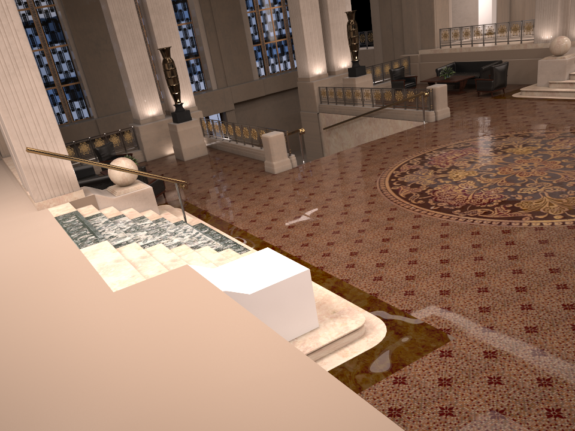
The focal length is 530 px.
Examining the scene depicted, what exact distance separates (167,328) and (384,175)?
22.8 ft

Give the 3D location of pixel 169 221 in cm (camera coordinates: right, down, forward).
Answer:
(-186, 10, 832)

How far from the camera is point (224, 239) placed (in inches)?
316

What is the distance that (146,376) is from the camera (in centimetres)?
353

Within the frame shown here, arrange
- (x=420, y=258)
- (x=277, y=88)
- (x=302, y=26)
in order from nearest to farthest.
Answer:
(x=420, y=258)
(x=302, y=26)
(x=277, y=88)

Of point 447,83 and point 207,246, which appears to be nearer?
point 207,246

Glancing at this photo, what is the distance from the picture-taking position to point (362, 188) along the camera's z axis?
31.9 feet

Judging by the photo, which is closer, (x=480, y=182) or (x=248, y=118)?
(x=480, y=182)

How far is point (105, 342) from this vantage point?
4053 millimetres

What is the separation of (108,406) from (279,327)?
6.75ft

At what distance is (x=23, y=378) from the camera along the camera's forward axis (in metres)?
3.76

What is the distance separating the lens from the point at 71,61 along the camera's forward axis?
68.1 feet

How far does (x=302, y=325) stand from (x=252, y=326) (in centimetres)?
134

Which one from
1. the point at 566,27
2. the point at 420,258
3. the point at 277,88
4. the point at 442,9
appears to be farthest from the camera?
the point at 277,88

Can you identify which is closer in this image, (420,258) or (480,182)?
(420,258)

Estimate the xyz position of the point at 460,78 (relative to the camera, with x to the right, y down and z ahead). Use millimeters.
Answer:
(5253, -4121, 16683)

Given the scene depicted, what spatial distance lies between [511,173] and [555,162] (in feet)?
2.85

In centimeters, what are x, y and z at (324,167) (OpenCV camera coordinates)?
(80, -101, 1150)

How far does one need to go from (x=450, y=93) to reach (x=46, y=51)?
47.5 feet

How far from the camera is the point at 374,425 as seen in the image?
275 cm

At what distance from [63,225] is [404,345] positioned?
4.90 metres

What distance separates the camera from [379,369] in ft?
15.4

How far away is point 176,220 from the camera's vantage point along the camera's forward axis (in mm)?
8794
